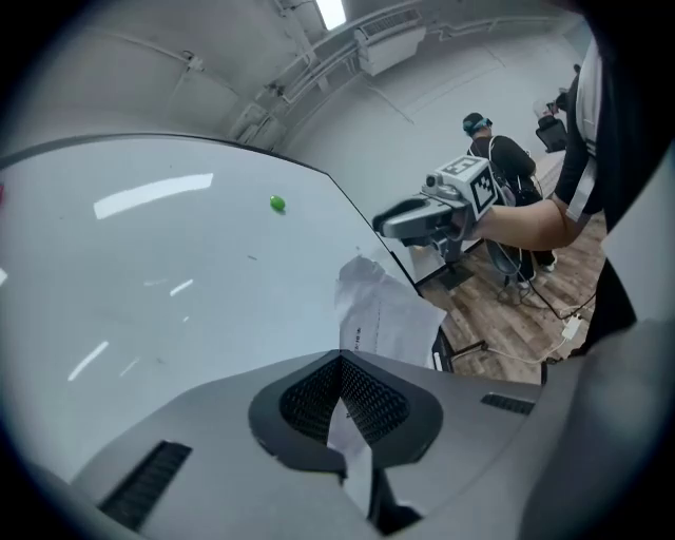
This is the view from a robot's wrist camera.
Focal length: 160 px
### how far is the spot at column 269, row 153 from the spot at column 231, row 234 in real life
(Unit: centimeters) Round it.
approximately 37 cm

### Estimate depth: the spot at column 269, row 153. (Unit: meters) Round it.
approximately 0.37 m

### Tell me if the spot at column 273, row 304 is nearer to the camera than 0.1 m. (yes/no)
no

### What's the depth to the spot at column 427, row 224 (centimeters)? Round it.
approximately 19 cm

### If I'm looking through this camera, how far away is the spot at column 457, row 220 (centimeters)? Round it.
approximately 19 cm

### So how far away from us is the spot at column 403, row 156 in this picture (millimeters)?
approximately 1772 mm

